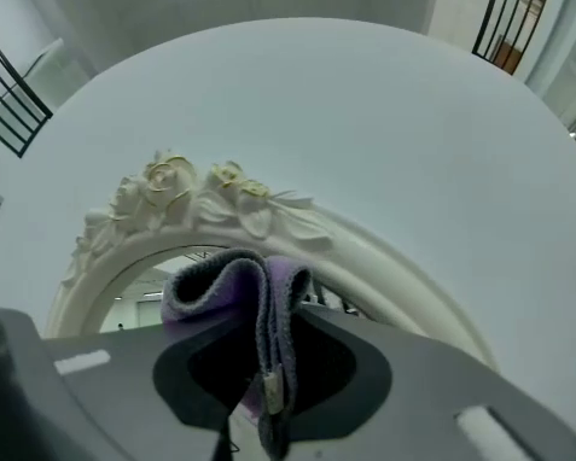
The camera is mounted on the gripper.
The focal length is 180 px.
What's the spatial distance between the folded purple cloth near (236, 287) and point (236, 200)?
About 6.9 cm
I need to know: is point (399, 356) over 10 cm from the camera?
No
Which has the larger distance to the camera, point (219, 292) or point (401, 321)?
Point (401, 321)
